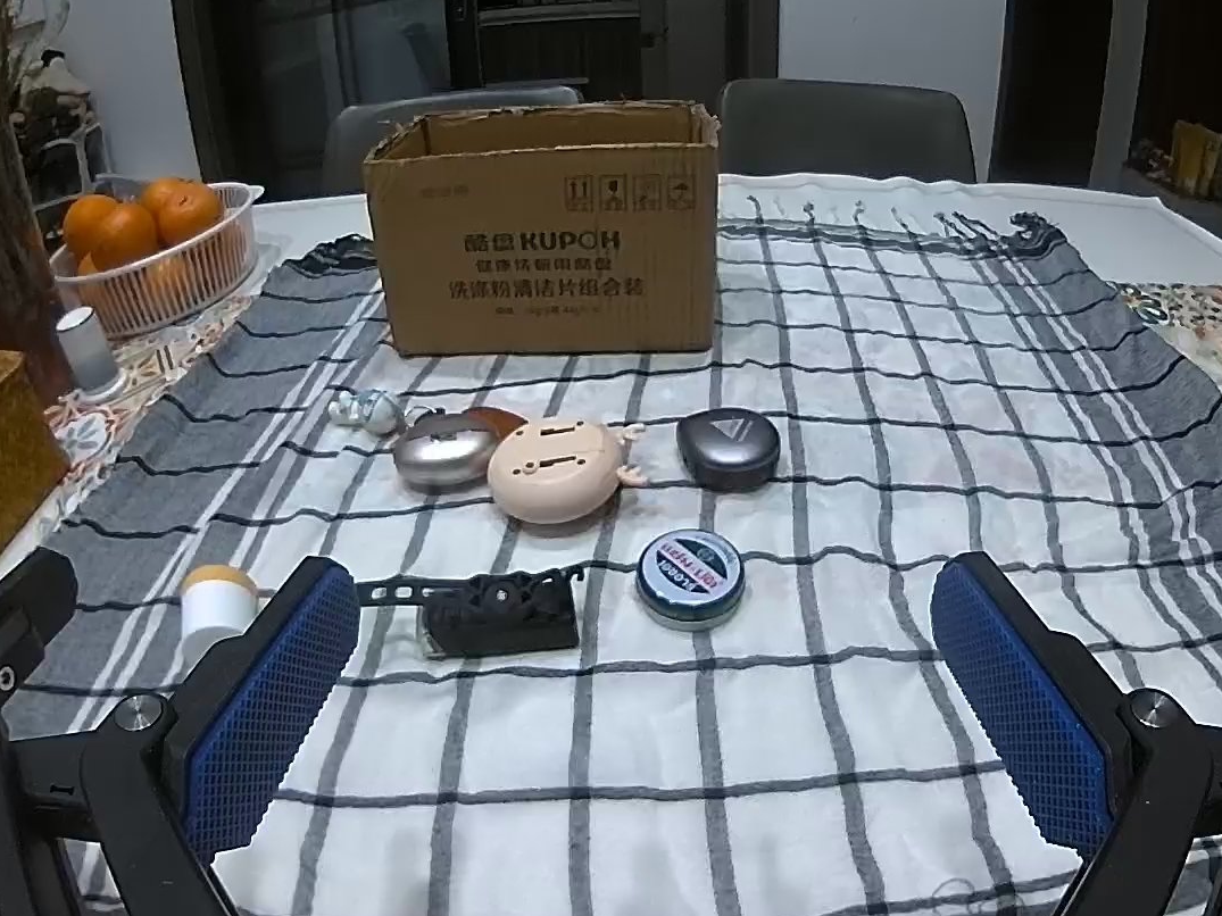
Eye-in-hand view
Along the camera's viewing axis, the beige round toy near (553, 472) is 33.9 centimetres out.
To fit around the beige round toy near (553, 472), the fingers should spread 7.6 centimetres.
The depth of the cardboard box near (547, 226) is 43.8 centimetres.
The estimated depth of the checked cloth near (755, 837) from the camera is 21.0 centimetres.
